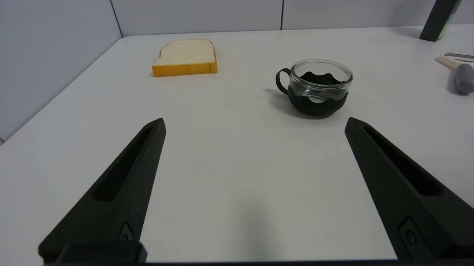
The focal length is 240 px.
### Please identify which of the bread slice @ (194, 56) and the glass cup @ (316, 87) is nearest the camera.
The glass cup

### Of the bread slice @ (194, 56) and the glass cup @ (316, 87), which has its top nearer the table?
The bread slice

